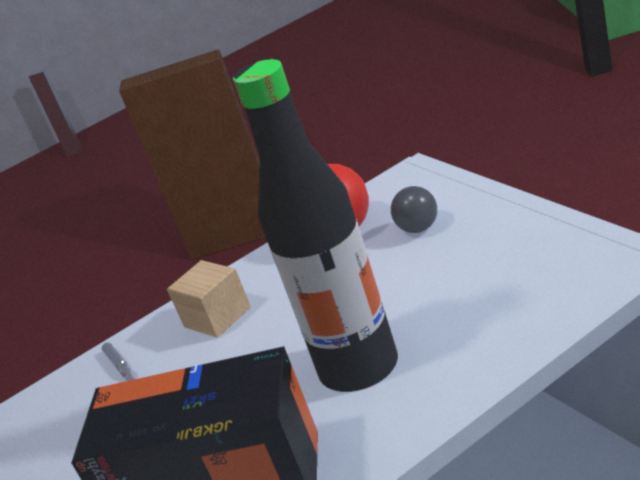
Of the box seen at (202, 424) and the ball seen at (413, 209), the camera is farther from the ball.
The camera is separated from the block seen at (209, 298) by 73.2 cm.
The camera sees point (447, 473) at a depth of 86.0 cm.
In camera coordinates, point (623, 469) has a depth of 80.7 cm.
